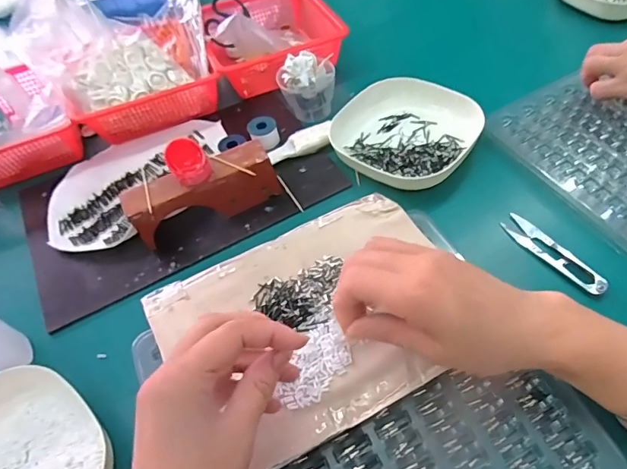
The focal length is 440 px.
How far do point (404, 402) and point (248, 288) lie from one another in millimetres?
154

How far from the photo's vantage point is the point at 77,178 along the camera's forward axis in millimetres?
515

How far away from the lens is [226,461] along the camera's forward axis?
22.5cm

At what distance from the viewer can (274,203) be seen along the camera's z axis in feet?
1.482

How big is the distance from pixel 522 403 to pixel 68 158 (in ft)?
1.681

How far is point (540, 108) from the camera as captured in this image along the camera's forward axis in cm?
46.4

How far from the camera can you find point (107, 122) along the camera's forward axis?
51.5 centimetres

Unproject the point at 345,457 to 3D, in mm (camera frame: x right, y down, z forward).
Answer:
(22, 150, 288)

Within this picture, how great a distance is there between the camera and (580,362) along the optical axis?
0.791 ft

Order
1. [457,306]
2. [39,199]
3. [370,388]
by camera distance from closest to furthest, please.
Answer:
[457,306] < [370,388] < [39,199]

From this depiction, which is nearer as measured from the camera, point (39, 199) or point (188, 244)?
point (188, 244)

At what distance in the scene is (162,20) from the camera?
584mm

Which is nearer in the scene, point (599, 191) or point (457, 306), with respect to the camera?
point (457, 306)

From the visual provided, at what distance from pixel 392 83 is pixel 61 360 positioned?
0.413m

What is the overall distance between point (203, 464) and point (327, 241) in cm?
21.0

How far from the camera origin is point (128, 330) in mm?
395

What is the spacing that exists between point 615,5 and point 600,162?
0.277 m

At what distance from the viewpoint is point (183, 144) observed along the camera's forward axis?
404 mm

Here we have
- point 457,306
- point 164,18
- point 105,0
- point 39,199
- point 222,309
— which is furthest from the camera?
point 105,0

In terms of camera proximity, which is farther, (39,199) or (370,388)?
(39,199)

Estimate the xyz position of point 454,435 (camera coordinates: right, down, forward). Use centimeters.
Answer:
(9.7, 13.8, 28.4)

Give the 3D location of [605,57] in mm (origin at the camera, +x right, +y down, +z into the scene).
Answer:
(290, -176, 416)
